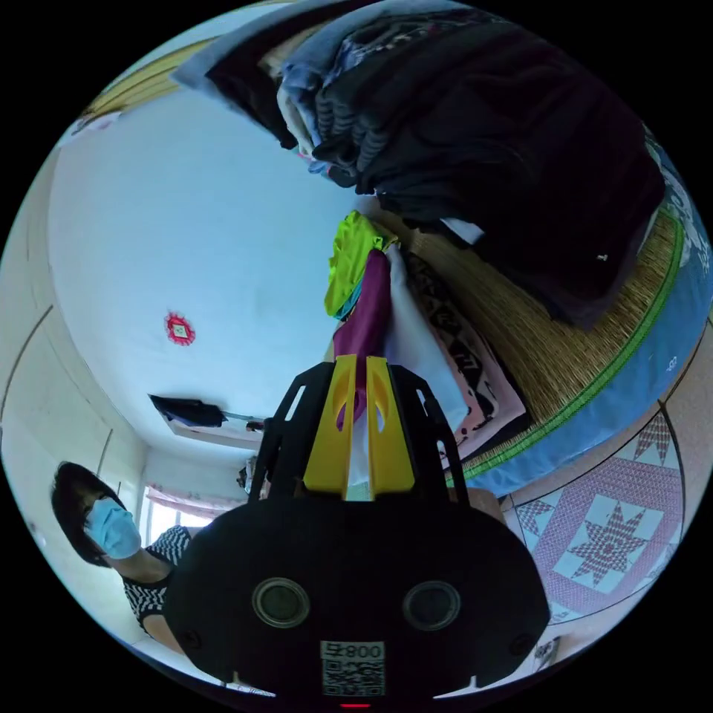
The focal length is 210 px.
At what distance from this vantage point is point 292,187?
0.896 meters

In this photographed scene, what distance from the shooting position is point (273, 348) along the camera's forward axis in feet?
5.762

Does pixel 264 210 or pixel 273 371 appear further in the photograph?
pixel 273 371

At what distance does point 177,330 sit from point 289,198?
4.817 feet

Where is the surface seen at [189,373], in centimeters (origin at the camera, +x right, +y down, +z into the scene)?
(-184.5, 11.1, 181.9)

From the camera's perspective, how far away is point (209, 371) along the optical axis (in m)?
1.838

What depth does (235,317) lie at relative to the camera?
4.817ft

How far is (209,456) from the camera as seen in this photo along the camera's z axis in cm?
347.6

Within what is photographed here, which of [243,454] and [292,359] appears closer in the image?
[292,359]

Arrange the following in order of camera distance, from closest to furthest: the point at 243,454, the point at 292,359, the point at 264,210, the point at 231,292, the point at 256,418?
the point at 264,210
the point at 231,292
the point at 292,359
the point at 256,418
the point at 243,454

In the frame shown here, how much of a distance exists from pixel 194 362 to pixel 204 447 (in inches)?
99.72

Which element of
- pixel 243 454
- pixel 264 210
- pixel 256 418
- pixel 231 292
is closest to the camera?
pixel 264 210

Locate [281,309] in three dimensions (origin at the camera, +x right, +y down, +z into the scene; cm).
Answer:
(-59.4, -41.3, 149.2)

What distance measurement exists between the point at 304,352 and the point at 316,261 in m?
0.833

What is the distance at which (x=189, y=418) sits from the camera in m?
2.044

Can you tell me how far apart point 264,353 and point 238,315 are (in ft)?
1.461

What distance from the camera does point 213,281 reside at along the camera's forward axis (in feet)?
3.995

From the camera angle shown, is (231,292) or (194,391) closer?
(231,292)

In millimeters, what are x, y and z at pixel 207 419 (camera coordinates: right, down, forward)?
(-1911, 695, 2155)

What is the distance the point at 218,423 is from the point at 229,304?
1.678m

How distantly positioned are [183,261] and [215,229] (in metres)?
0.361

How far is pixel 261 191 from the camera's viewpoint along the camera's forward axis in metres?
0.872

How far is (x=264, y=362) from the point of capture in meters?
1.849
